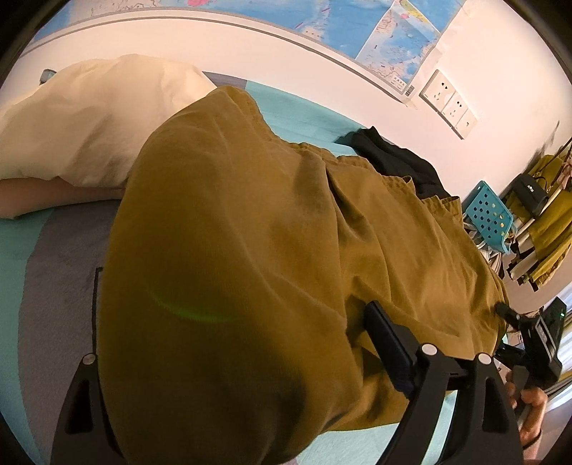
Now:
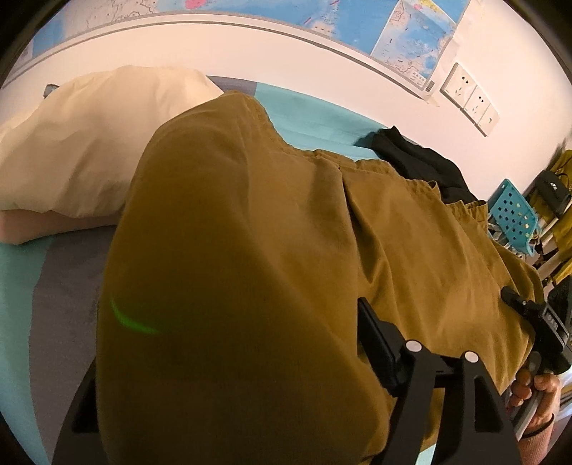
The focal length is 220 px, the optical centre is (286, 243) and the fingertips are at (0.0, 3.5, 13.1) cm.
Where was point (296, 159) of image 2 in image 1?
[283, 148]
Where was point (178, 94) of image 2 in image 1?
[180, 85]
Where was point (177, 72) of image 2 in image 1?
[178, 65]
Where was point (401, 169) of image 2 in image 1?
[379, 166]
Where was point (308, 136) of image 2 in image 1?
[294, 133]
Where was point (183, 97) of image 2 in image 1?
[185, 87]
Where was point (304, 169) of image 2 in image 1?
[291, 157]
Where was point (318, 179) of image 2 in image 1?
[304, 166]
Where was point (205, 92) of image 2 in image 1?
[203, 86]
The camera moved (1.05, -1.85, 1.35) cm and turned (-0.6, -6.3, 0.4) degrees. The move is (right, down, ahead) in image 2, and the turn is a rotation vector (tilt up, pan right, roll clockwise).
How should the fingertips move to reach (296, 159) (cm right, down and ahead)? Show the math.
Same point in image 1: (283, 148)
Lens distortion: too large to triangulate
Depth ~ 15.6 cm
Right of the camera ~ 0.7 cm
Down from the camera ~ -6.3 cm
Offset = (right, down, depth) - fingertips = (0.7, -6.3, 15.6) - (0.0, 3.5, 13.1) = (0.7, -9.8, 2.5) cm
Would the fingertips close on that exact spot? no
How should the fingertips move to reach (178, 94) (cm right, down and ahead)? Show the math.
Same point in image 1: (180, 85)
Lens distortion: too large to triangulate
Depth ~ 13.9 cm
Right of the camera ~ -9.2 cm
Down from the camera ~ -12.7 cm
Offset = (right, down, depth) - fingertips = (-9.2, -12.7, 13.9) - (0.0, 3.5, 13.1) = (-9.2, -16.2, 0.8) cm
Would the fingertips close on that exact spot? no
